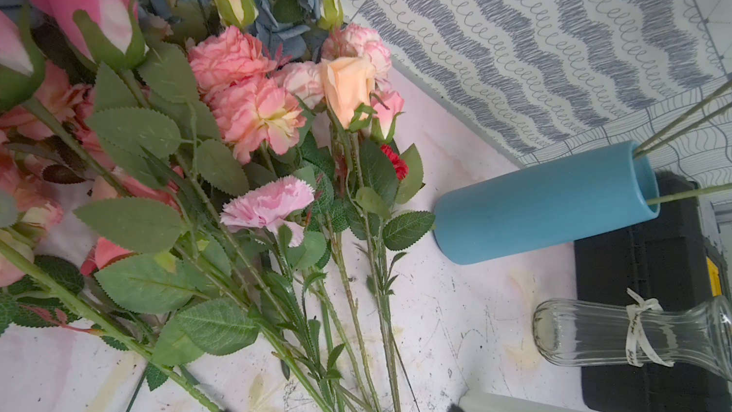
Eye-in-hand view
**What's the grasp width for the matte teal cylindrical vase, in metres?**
The physical width of the matte teal cylindrical vase comes out to 0.082 metres.

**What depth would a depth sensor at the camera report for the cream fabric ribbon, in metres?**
Seen from the camera, the cream fabric ribbon lies at a depth of 0.439 metres.

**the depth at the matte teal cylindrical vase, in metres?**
The matte teal cylindrical vase sits 0.312 metres from the camera.

